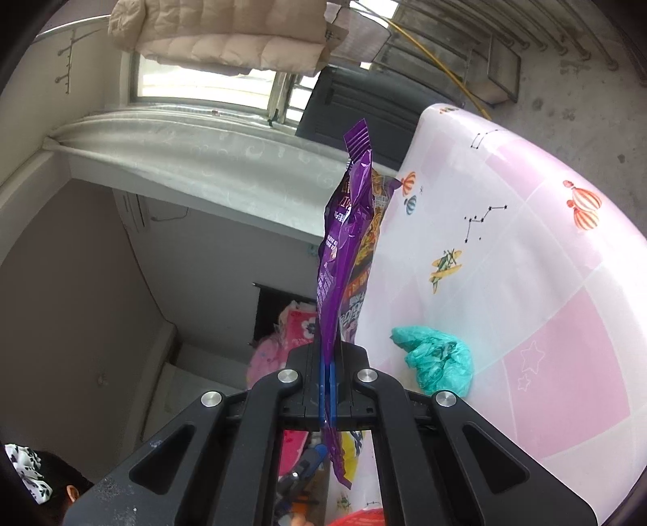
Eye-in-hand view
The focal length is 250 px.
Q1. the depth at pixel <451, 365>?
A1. About 7.4 in

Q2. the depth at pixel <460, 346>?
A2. About 7.8 in

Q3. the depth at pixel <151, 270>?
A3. About 98.9 in

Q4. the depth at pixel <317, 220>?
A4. About 37.1 in

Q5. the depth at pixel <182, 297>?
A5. About 110.3 in

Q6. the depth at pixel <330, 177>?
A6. About 35.4 in

